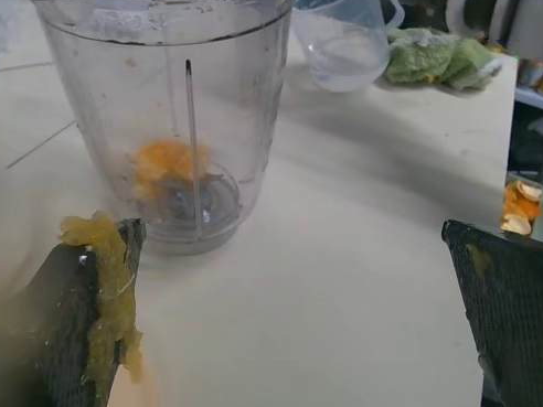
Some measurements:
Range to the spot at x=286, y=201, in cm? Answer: 34.0 cm
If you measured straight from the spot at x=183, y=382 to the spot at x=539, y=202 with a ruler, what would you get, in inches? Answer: 46.8 in
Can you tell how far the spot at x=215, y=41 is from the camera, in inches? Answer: 6.9 in
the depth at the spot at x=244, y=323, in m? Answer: 0.262 m
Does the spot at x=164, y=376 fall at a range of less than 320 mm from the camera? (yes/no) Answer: yes
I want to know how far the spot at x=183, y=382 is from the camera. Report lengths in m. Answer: 0.233 m
